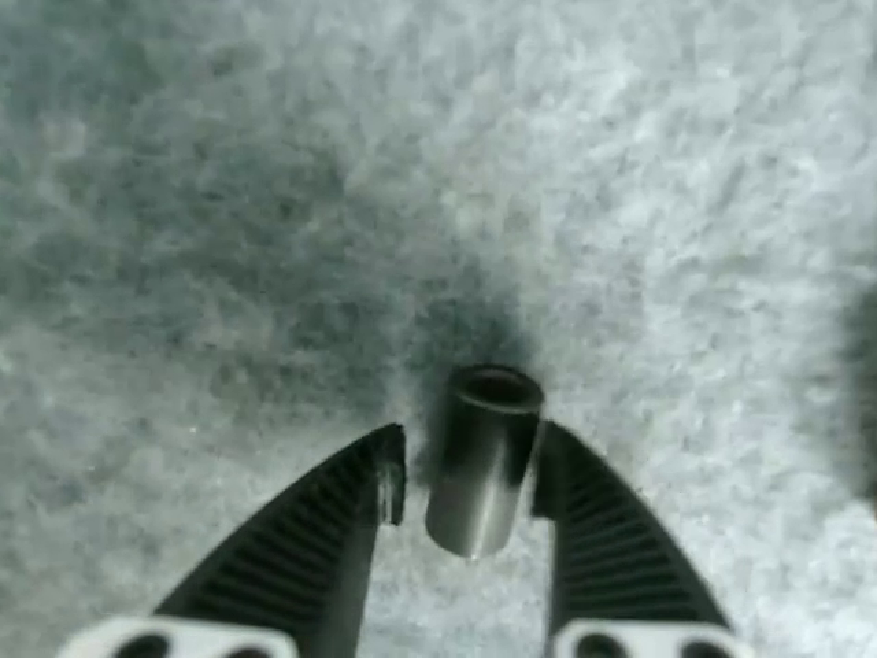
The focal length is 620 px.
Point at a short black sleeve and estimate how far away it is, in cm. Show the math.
Position in the image: (483, 454)
Edges: (469, 558), (503, 367)
Span in the image = √((503 - 469)² + (558 - 367)²) = 194 px
True span ≈ 3.7 cm
Distance = focal length · true span / span in the image = 620 · 3.7 / 194 = 11.8 cm
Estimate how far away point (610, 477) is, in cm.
10.6
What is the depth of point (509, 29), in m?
0.106
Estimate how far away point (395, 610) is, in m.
0.148
